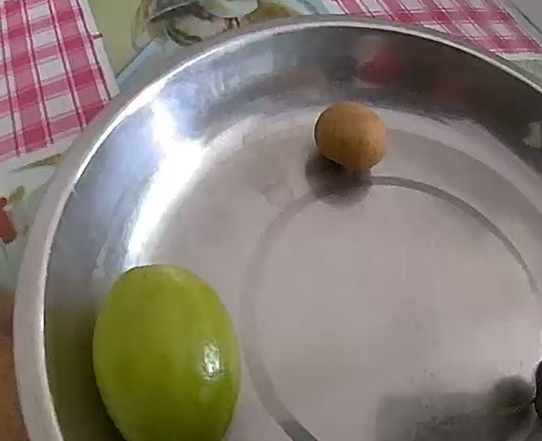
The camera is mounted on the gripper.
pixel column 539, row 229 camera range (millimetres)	184
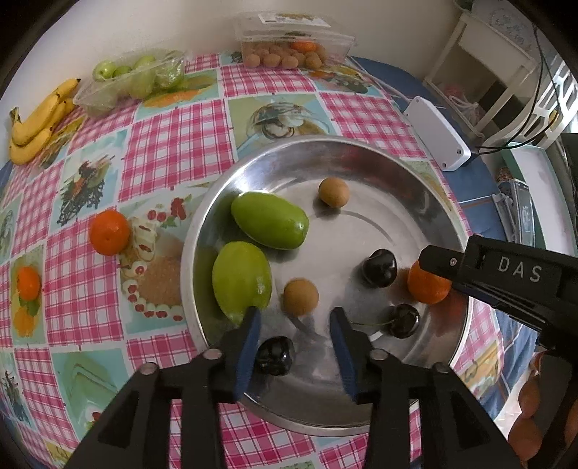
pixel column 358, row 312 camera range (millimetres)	162
